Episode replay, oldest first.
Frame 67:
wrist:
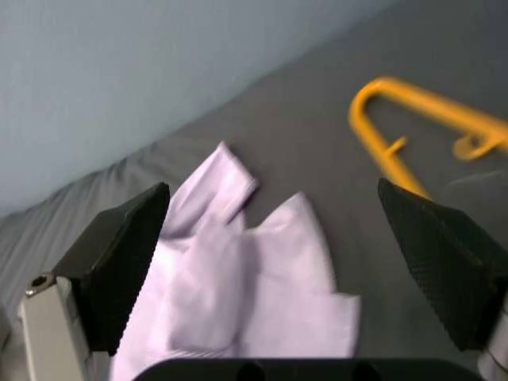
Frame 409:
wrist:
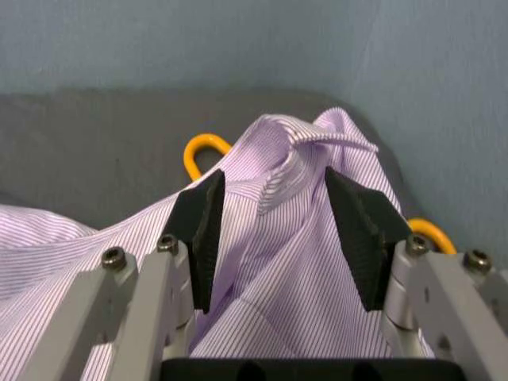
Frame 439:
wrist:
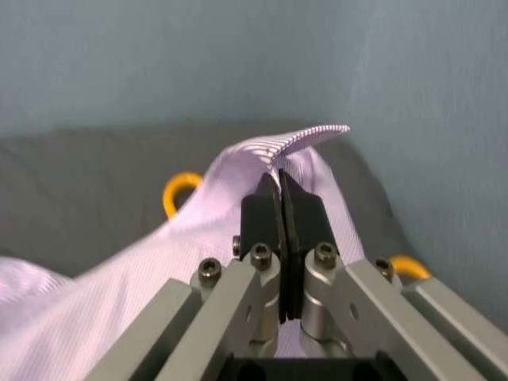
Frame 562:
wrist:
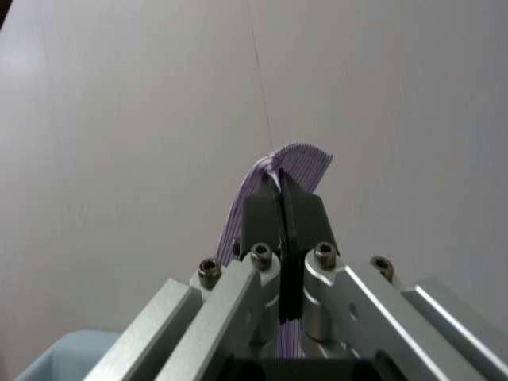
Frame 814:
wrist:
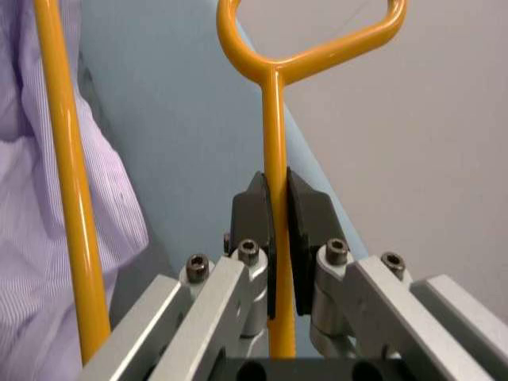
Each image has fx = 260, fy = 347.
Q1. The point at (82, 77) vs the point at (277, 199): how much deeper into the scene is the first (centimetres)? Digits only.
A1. 51.6

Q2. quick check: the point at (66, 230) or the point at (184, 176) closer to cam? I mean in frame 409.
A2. point at (66, 230)

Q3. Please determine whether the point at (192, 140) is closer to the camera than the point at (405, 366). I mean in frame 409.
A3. nope

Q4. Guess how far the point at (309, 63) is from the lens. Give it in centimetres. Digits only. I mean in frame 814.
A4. 14.0

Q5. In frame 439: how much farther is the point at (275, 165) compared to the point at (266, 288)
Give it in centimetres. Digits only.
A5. 5.8

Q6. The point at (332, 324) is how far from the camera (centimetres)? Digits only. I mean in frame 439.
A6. 9.2

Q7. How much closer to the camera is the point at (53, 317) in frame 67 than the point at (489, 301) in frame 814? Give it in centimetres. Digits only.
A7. 40.7

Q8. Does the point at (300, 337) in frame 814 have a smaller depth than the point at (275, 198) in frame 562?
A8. nope

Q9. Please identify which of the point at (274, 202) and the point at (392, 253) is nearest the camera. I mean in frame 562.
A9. point at (274, 202)

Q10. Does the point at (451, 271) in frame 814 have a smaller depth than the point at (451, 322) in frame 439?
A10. nope

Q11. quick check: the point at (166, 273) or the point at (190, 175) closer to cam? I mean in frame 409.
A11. point at (166, 273)

